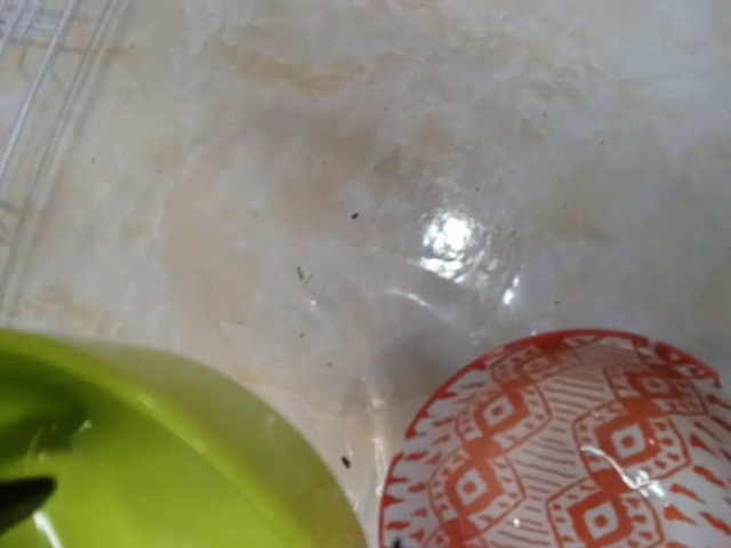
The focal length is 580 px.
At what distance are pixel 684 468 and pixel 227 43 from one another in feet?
0.84

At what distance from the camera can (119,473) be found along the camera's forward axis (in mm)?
127

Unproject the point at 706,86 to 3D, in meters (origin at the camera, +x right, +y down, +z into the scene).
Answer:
(0.136, -0.074, 0.203)

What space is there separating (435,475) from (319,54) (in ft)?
0.59

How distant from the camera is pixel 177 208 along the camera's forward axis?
256 mm

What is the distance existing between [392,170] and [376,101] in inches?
1.24

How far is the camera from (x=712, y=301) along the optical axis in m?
0.19

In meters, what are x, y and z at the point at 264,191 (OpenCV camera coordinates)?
(-0.041, -0.036, 0.245)

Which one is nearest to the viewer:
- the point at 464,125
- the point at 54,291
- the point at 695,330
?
the point at 695,330

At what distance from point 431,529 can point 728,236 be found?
15.1cm

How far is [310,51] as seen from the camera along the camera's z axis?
24.8cm

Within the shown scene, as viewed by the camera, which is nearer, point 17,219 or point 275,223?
point 275,223

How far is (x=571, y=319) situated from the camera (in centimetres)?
20.7

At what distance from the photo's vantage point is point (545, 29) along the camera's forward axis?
0.22 m

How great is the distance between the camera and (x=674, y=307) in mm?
198

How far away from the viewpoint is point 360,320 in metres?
0.23

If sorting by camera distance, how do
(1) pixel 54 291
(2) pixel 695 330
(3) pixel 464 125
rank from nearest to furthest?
(2) pixel 695 330, (3) pixel 464 125, (1) pixel 54 291

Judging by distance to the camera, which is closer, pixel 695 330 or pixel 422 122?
pixel 695 330

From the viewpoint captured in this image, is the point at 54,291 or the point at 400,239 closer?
the point at 400,239

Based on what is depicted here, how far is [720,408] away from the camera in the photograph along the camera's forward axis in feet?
0.48

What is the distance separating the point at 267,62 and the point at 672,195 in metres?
0.18

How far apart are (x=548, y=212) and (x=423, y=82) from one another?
7.4 centimetres

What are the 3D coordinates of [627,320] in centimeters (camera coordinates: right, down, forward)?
(9.8, 1.7, 20.2)
